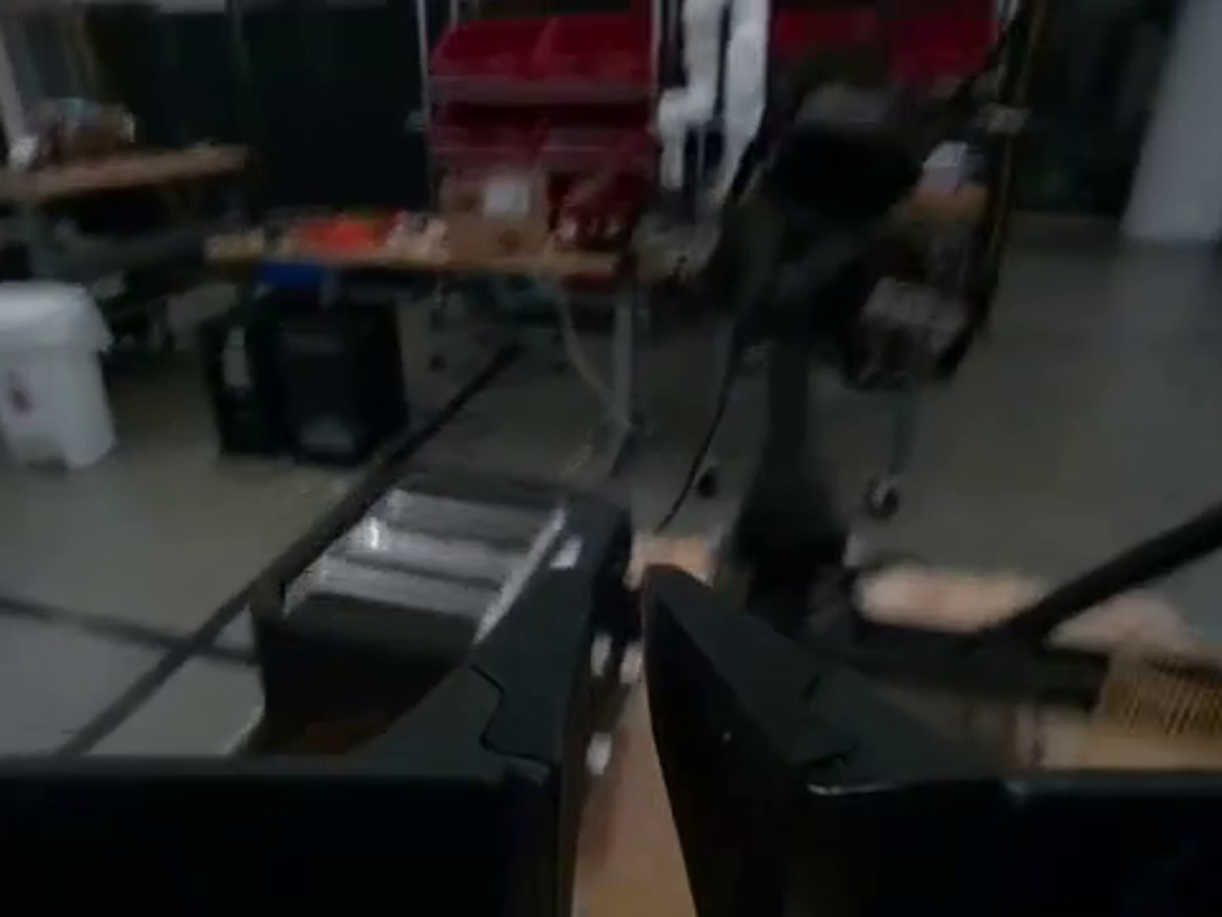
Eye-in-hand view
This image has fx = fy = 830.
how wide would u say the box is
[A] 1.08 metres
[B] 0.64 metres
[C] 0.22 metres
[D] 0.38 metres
D
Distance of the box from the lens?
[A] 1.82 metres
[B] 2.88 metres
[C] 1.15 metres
B
